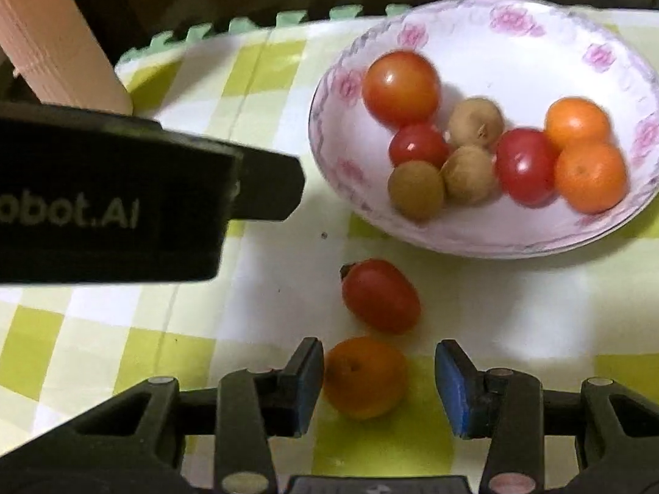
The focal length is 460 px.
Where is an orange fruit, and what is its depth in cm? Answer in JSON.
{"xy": [364, 376], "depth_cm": 14.2}
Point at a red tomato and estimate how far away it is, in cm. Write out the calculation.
Pixel: (381, 296)
Edge pixels: (348, 265), (412, 328)
Apparent size = √((412 − 348)² + (328 − 265)²) = 90 px
True size ≈ 3.7 cm
Depth = focal length × true size / apparent size = 460 × 3.7 / 90 = 18.9 cm
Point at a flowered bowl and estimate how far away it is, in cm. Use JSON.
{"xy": [495, 22], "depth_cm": 25.2}
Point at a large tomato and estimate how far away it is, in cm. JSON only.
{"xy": [400, 86], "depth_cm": 20.9}
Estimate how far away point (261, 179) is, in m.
0.123
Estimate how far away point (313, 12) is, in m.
0.335
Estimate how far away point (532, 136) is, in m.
0.188
